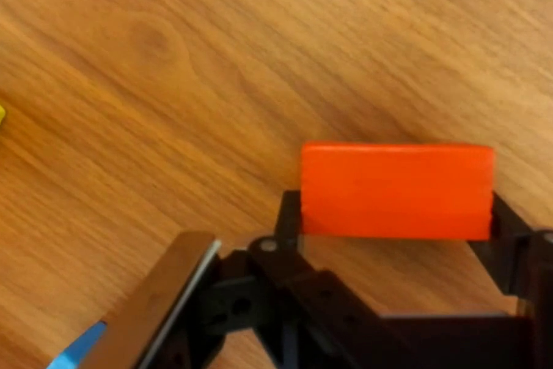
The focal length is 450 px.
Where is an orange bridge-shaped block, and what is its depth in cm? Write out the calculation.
Location: (397, 188)
Opposite edges: (300, 189), (492, 192)
Size in pixels = sqrt((492 - 300)**2 + (192 - 189)**2) = 192 px
Actual size ~ 6.2 cm
Depth = focal length * actual size / size in pixels = 450 * 6.2 / 192 = 14.5 cm
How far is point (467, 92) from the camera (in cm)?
17.0
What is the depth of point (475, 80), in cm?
17.0
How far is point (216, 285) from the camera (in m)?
0.11
